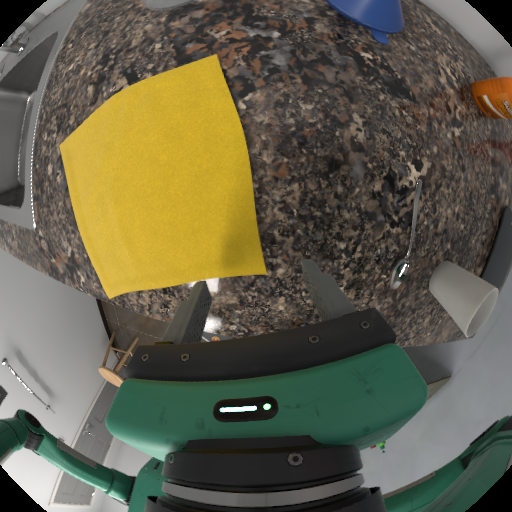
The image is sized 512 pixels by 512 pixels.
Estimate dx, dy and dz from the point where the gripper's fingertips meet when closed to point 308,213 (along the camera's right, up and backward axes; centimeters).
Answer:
(5.2, 6.2, -2.4)

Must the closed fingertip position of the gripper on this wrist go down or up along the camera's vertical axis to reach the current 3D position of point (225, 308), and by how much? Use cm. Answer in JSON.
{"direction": "down", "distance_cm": 4.3}

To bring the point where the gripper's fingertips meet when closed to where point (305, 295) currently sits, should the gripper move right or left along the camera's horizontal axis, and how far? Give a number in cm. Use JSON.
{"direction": "right", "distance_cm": 5.9}

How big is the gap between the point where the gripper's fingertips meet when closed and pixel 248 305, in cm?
7.9

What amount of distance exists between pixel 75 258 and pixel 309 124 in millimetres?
353

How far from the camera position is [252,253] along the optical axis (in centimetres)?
20.0

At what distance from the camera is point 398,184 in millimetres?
169

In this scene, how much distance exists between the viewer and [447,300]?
0.172 meters

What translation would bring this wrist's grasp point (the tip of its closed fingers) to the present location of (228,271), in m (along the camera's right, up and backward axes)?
(-0.028, 0.005, -0.044)

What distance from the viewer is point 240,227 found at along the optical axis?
19.0cm

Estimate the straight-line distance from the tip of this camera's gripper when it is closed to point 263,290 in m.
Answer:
0.063

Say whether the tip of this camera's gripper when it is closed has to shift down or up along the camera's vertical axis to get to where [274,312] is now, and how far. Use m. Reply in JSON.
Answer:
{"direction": "down", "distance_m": 0.048}

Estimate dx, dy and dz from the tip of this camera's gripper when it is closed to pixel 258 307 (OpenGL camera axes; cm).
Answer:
(0.4, -4.1, -6.9)

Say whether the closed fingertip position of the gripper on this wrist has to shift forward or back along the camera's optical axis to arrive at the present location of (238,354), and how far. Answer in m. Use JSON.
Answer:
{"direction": "back", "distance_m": 0.097}

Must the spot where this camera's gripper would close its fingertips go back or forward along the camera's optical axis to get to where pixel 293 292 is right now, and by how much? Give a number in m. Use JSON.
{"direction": "forward", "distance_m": 0.060}

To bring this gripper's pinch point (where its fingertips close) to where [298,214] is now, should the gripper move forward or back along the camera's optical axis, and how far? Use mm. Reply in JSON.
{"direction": "forward", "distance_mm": 25}

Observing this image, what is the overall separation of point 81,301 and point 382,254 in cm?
185.2

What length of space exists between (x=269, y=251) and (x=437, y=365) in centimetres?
168.8

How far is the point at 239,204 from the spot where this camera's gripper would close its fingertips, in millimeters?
72

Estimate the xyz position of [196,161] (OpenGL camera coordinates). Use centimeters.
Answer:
(-5.5, 8.8, -16.6)
